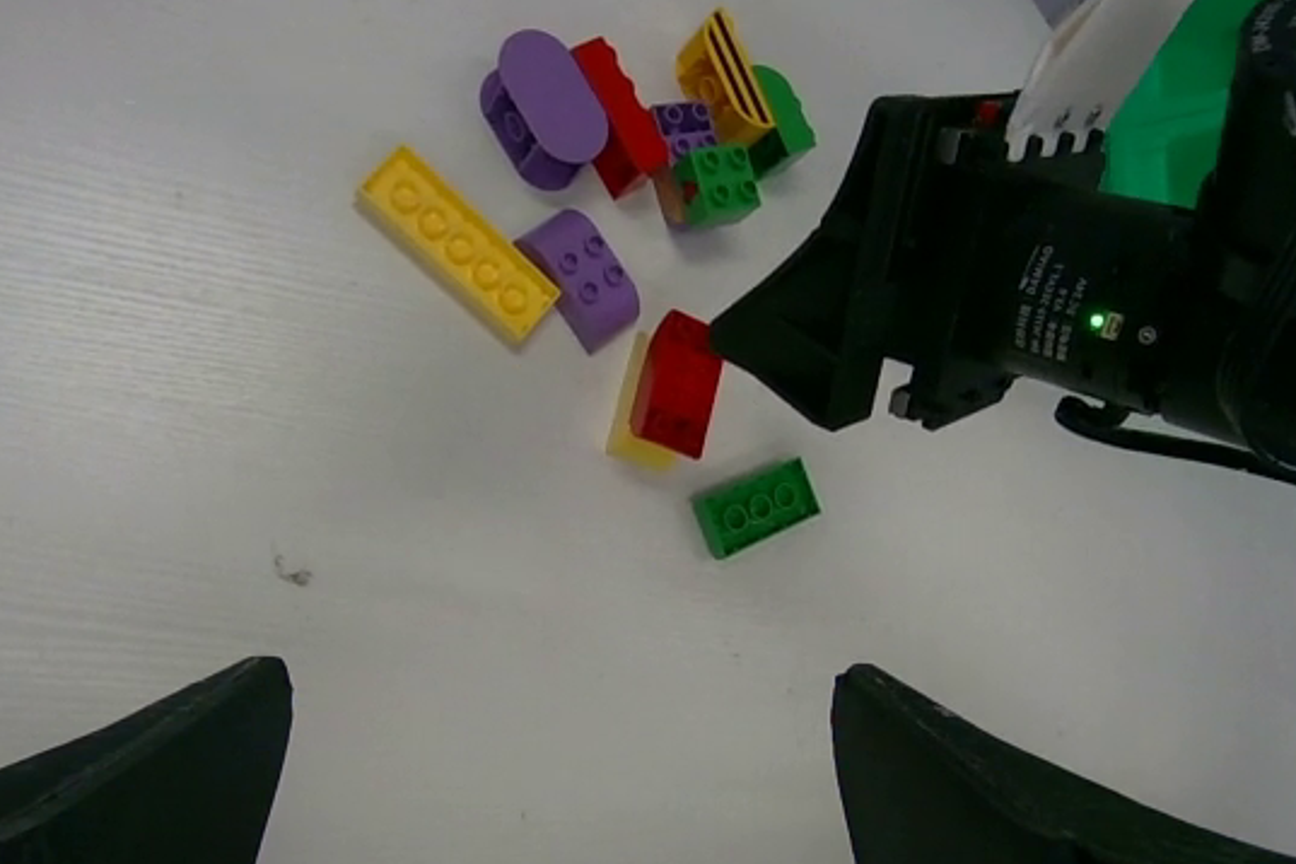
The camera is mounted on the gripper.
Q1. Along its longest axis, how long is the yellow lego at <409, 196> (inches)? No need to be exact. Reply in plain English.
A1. 4 inches or so.

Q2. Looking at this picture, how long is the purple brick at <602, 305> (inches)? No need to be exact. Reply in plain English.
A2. Around 2 inches, longest side.

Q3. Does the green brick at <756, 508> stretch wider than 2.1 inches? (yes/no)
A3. No.

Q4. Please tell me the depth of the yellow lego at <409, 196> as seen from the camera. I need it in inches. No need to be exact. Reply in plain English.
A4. The depth is 16 inches.

